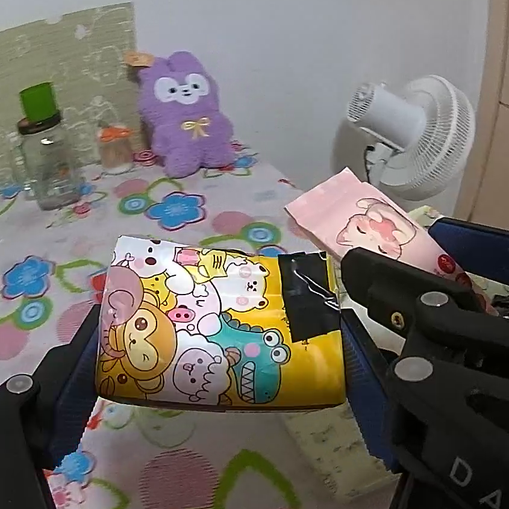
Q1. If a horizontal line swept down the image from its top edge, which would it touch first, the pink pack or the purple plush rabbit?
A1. The purple plush rabbit

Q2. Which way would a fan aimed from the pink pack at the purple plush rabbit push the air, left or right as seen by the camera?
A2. Left

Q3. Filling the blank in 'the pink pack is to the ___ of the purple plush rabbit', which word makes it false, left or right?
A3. Left

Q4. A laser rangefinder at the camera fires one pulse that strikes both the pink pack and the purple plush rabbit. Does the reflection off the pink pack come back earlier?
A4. Yes

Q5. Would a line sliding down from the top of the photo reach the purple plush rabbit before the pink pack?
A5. Yes

